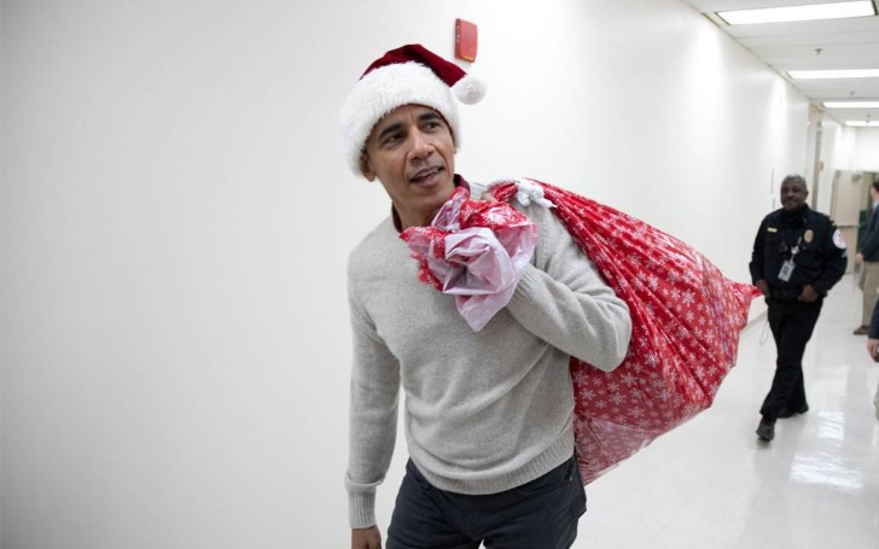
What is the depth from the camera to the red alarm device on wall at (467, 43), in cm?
254.2
